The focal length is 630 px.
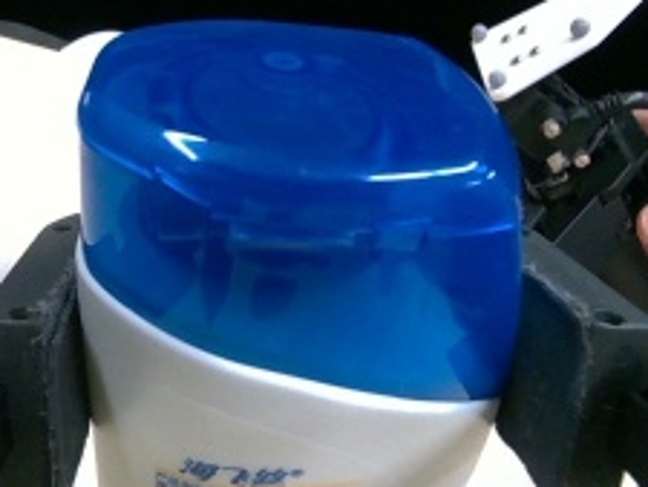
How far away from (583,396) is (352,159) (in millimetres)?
39

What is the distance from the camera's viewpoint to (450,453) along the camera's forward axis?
0.085 m

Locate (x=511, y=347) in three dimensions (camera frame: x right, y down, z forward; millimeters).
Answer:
(24, 13, 87)

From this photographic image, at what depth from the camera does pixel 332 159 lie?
0.204 feet

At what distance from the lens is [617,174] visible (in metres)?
0.260

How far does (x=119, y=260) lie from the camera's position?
0.219 ft

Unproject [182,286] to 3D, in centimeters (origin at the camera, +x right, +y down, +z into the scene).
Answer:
(-1.5, 0.5, 6.5)

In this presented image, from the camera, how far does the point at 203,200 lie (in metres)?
0.060

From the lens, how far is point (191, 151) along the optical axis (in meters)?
0.060

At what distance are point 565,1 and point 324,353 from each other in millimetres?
242

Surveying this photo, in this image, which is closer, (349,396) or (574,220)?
(349,396)

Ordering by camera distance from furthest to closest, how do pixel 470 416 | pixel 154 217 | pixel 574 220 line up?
pixel 574 220 → pixel 470 416 → pixel 154 217

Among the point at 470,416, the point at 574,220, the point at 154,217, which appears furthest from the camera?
the point at 574,220

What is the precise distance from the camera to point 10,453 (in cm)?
7.0

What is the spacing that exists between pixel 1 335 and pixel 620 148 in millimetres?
257

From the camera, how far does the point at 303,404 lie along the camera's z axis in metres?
0.070

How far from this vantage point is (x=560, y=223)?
0.264 metres

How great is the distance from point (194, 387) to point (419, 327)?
0.085 ft

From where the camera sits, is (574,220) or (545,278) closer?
(545,278)

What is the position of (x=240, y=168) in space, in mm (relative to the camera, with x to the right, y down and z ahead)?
(-8, -7, 60)

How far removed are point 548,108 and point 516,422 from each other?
0.613 ft
